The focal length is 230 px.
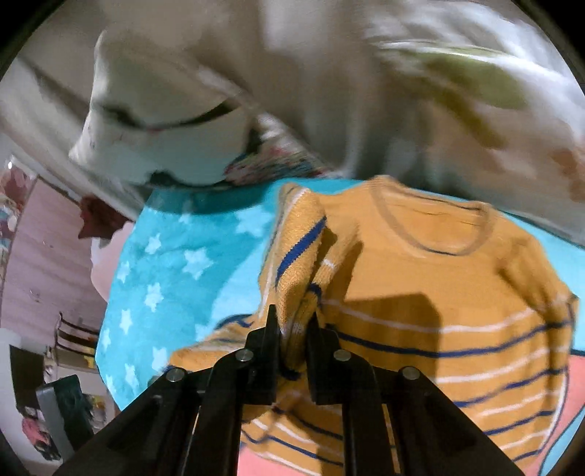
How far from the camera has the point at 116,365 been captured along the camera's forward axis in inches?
13.49

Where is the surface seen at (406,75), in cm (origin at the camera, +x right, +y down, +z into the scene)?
(9.2, -13.5, 11.6)

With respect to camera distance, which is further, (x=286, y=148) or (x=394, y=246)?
(x=286, y=148)

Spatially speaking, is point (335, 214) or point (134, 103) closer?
point (134, 103)

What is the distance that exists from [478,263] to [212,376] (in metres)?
0.235

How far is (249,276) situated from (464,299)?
9.58 inches

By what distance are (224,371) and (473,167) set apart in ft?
0.777

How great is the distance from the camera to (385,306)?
0.189m

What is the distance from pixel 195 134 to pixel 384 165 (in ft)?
0.749

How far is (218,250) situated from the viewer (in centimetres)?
31.3

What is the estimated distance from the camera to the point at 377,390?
57mm

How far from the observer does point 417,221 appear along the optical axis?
202mm

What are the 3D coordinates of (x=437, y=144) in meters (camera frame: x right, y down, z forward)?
(0.137, -0.096, 0.156)

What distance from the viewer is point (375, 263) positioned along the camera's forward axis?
0.208 m

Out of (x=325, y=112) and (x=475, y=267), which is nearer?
(x=475, y=267)

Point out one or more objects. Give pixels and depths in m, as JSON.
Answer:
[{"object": "mustard striped sweater", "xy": [420, 286], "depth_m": 0.183}]

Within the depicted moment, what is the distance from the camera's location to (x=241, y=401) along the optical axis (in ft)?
0.196

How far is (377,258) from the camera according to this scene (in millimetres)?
209
